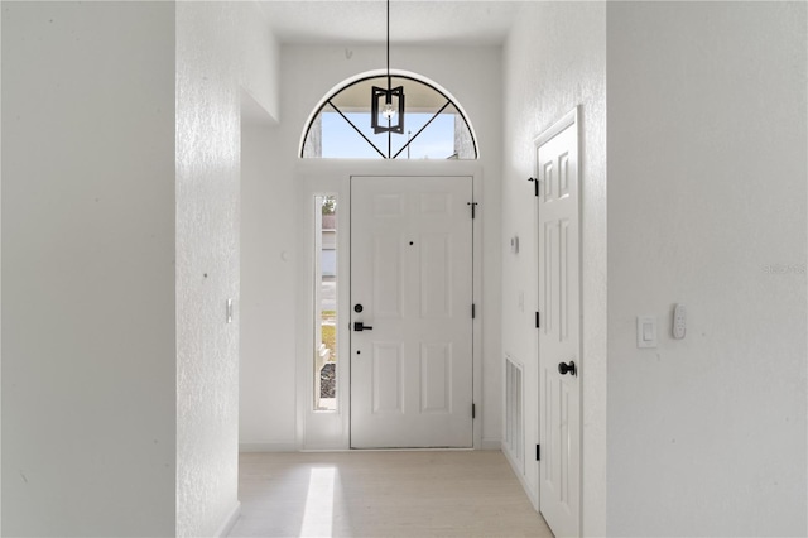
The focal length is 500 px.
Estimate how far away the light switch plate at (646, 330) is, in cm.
176.9
